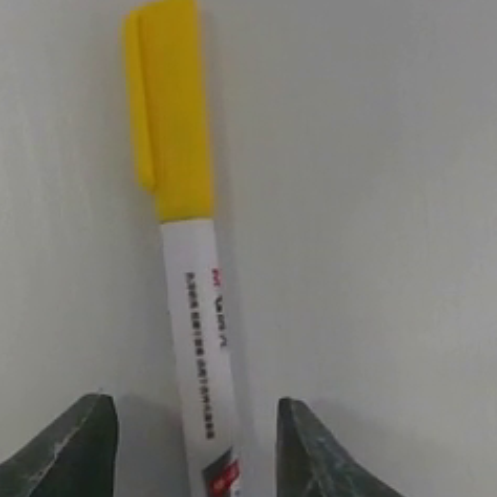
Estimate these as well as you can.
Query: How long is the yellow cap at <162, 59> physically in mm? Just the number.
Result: 39
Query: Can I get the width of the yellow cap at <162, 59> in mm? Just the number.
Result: 14
